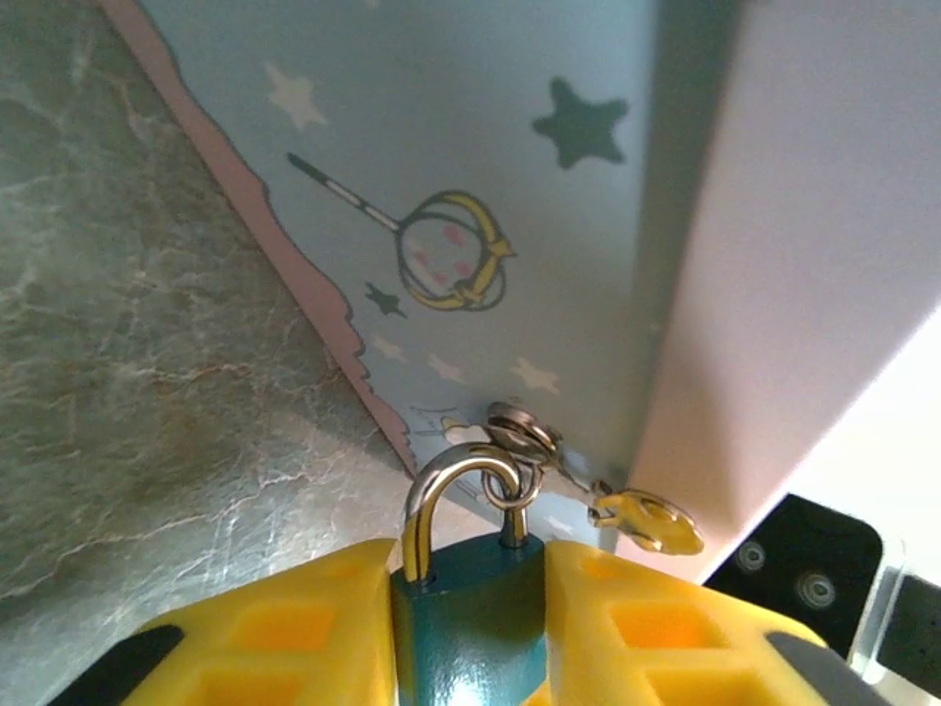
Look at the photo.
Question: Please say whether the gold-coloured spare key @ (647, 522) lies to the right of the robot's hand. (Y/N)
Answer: Y.

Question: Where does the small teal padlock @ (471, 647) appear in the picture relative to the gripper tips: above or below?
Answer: The small teal padlock @ (471, 647) appears below the gripper tips in the picture.

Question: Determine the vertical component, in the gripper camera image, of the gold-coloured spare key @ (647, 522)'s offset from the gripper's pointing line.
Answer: Shift 1.7 centimetres up to line up.

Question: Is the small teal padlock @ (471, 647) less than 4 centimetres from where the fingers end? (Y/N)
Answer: Y.

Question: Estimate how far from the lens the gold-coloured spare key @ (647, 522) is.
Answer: 7.9 centimetres or so.

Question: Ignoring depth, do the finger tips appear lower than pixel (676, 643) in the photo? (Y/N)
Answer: N.

